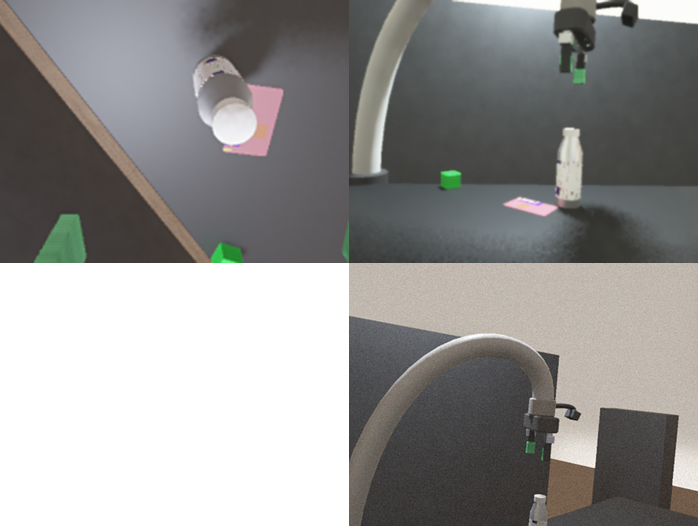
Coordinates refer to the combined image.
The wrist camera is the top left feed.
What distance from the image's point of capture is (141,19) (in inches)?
12.62

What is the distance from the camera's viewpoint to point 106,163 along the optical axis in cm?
111.1

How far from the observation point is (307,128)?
1.203 ft

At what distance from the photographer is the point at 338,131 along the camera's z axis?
36.8cm

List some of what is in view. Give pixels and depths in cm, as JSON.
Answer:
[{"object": "card", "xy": [265, 121], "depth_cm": 36.3}, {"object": "cube", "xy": [226, 262], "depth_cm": 41.1}, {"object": "bottle", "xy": [220, 90], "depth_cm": 23.2}]

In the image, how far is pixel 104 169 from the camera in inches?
42.52

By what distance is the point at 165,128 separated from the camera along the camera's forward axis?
369 mm

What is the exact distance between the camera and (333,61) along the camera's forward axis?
0.334 m

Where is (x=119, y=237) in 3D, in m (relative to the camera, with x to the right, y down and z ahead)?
(-0.166, 0.318, 0.947)

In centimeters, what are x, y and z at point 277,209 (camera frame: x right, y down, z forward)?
(13.9, 10.5, 41.4)

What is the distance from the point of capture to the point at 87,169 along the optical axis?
0.984 m
